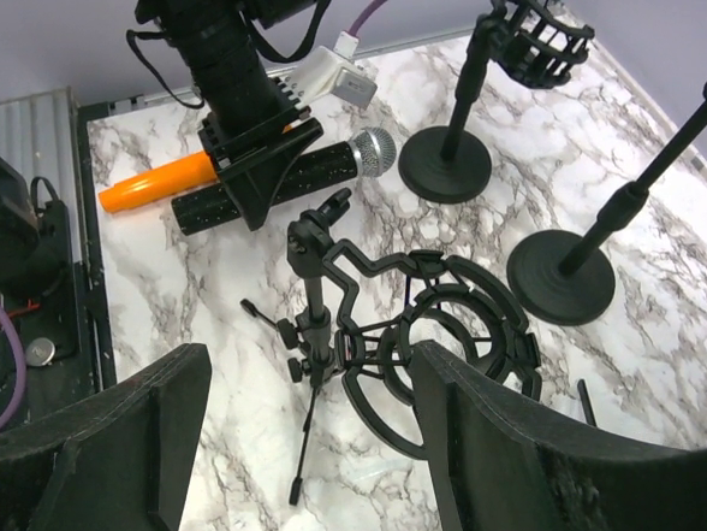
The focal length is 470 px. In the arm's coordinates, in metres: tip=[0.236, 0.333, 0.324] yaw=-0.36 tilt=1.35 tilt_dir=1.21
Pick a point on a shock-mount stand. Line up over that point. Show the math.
Shock-mount stand: at (306, 336)
Spot straight below the gripper: (319, 473)
Gap right in the image: about -0.009 m
Gap up in the image: about 0.076 m
Image right, in the arm's axes = (cos(yaw), sin(yaw)) = (cos(-0.36), sin(-0.36)) = (0.936, -0.352)
Image up, in the arm's axes = (-sin(yaw), cos(yaw)) = (0.352, 0.936)
Move = gap right * image right + gap up * image up = -0.009 * (0.936, -0.352) + 0.076 * (0.352, 0.936) = (0.018, 0.074) m
New position = tip + move = (0.236, 0.333) + (0.018, 0.074) = (0.254, 0.407) m
Distance to move = sqrt(0.018^2 + 0.074^2) = 0.076 m
Lined up already (within 0.02 m)? 0.076 >= 0.02, so no
